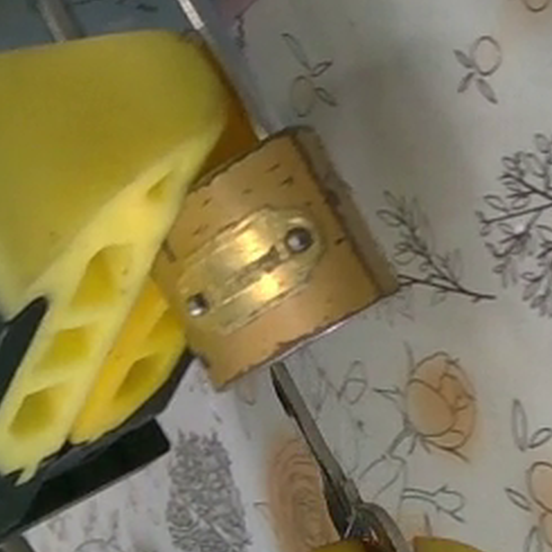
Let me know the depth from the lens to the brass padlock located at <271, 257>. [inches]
Approximately 4.4 in.

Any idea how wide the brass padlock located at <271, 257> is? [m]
I'd estimate 0.028 m.

